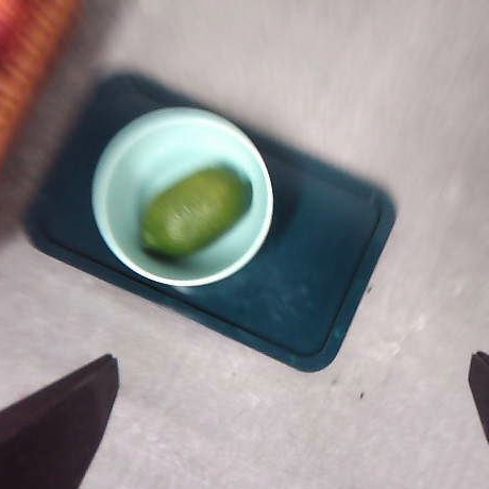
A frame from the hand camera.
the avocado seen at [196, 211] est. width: 5 centimeters
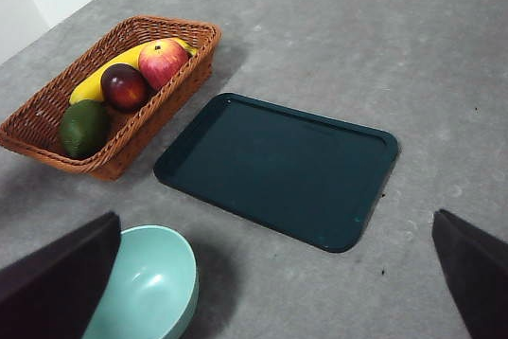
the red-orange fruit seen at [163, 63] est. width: 7 centimeters
